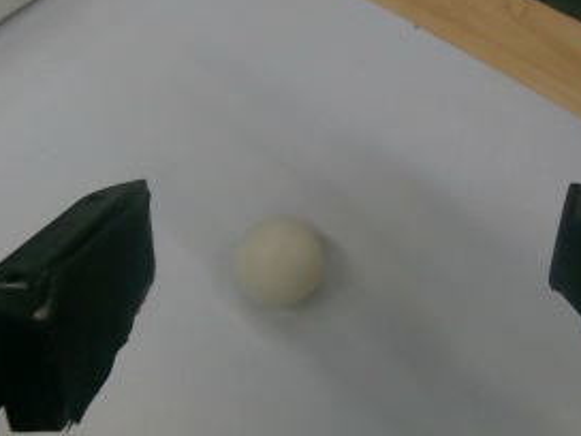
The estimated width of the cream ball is 1.6 inches.
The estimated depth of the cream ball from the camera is 7.9 inches.
